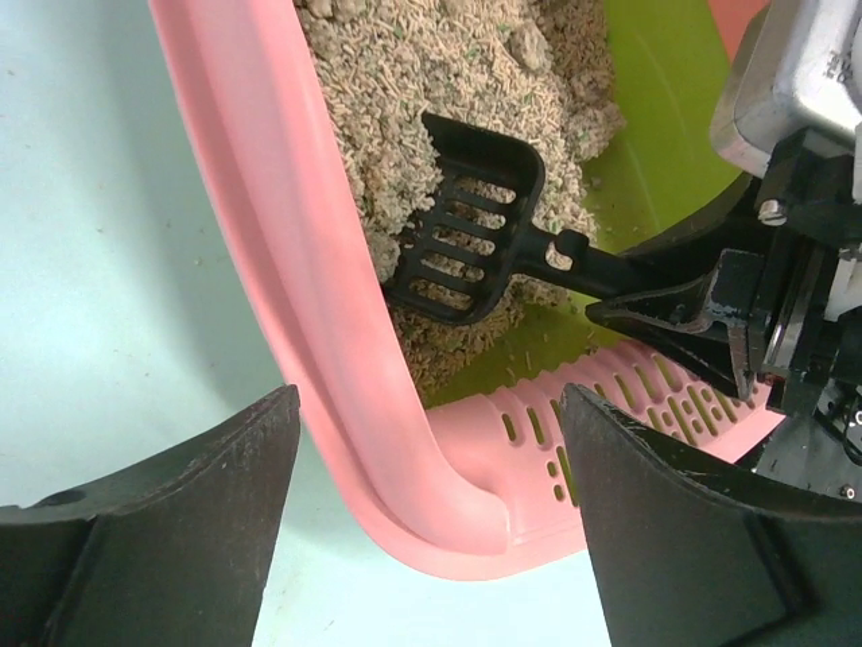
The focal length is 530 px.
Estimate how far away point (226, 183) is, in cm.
19.4
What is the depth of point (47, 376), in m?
0.245
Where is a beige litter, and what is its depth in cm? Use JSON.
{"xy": [519, 68], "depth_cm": 30.1}
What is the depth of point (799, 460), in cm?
37.2
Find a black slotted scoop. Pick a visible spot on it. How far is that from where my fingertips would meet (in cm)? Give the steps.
Where the fingertips would meet: pixel (429, 390), depth: about 14.9 cm
Black slotted scoop: pixel (465, 245), depth: about 28.2 cm
Forward = object depth - fingertip depth = 28.2 - 14.9 = 13.3 cm
Right of the fingertips: about 1.8 cm
Down from the fingertips: about -6.1 cm
Straight-line distance = sqrt(forward^2 + right^2 + down^2) = sqrt(13.3^2 + 1.8^2 + (-6.1)^2) = 14.7 cm
